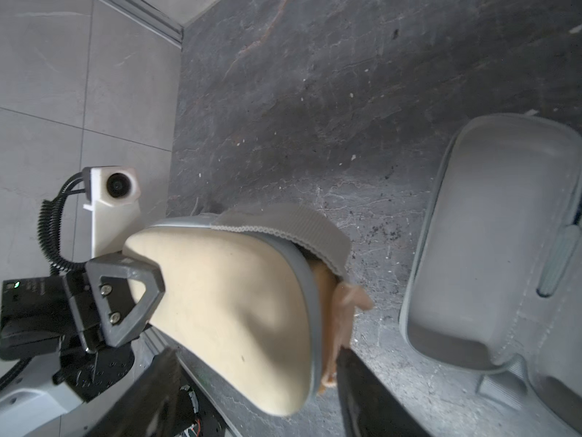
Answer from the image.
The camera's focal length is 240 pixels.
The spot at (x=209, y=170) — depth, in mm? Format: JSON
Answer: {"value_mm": 477}
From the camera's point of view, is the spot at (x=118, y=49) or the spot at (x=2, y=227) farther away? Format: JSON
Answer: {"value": "spot at (x=118, y=49)"}
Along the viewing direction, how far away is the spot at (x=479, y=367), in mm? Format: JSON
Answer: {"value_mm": 226}
